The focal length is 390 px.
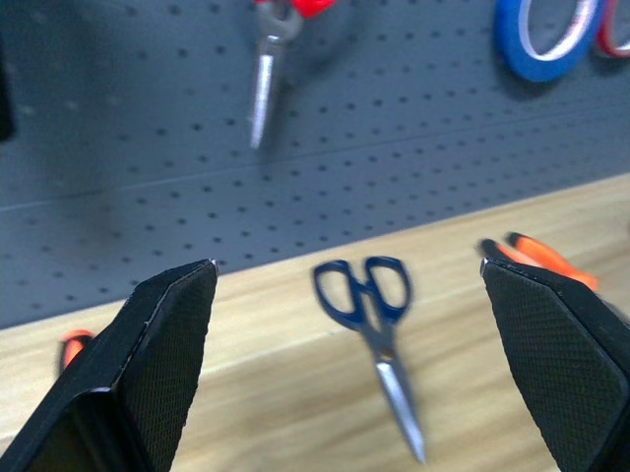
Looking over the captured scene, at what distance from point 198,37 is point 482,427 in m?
0.29

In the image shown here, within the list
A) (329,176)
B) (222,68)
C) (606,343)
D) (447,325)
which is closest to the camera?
(606,343)

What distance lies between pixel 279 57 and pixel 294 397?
0.21 metres

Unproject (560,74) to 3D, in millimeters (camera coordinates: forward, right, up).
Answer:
(343, 221, 146)

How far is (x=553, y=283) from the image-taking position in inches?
3.10

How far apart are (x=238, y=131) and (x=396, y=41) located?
135mm

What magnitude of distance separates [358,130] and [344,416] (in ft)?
0.70

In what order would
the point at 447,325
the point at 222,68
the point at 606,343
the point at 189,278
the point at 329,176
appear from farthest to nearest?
the point at 329,176 → the point at 447,325 → the point at 222,68 → the point at 189,278 → the point at 606,343

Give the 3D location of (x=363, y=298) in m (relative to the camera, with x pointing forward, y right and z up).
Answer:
(0.311, 0.040, -0.049)

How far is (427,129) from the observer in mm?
345

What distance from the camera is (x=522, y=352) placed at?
0.09m

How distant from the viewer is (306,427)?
0.23 meters

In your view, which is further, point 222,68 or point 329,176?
point 329,176

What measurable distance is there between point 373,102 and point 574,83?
22.6 centimetres

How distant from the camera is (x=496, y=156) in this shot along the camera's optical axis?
39.5 cm

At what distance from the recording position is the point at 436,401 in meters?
0.24

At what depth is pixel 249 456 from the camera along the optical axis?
0.21 m

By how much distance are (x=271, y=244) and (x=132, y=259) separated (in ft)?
0.38

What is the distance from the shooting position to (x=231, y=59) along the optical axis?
25.4 centimetres

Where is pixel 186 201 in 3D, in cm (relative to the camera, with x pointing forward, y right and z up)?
(30.1, -9.8, 2.8)

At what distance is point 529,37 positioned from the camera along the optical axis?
325 mm

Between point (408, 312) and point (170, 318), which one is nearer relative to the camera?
point (170, 318)

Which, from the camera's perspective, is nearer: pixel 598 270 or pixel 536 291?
pixel 536 291
